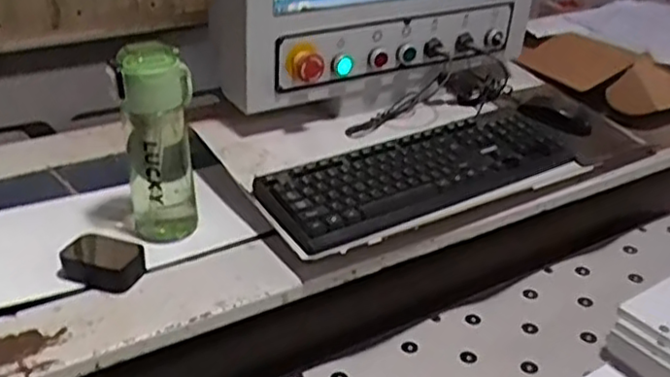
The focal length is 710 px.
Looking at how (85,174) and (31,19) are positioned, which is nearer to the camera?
(85,174)

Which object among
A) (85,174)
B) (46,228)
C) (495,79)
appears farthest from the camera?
(495,79)

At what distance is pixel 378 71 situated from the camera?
1006mm

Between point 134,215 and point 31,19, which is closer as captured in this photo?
point 134,215

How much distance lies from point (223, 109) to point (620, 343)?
22.77 inches

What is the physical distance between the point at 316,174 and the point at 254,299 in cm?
18.8

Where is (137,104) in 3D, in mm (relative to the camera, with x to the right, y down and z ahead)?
(-210, -89, 750)

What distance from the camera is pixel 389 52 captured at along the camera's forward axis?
98.1cm

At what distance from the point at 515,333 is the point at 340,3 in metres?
0.467

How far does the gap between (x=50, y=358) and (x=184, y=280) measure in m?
0.156

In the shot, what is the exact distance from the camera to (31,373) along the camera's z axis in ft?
2.129

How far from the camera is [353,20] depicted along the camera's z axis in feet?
2.930

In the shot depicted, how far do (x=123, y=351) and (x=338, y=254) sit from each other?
0.242 metres

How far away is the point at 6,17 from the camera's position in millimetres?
1775

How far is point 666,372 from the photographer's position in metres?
0.764

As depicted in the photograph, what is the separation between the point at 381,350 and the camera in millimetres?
856

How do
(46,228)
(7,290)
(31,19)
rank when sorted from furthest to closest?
(31,19), (46,228), (7,290)

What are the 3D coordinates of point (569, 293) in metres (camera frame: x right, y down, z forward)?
(0.313, 0.141, 0.943)

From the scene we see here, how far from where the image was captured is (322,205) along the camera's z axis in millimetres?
810

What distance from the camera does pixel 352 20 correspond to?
893mm

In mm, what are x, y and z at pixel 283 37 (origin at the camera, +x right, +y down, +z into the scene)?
(-65, -190, 886)

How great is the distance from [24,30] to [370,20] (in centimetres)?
125.6

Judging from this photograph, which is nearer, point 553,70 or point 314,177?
point 314,177
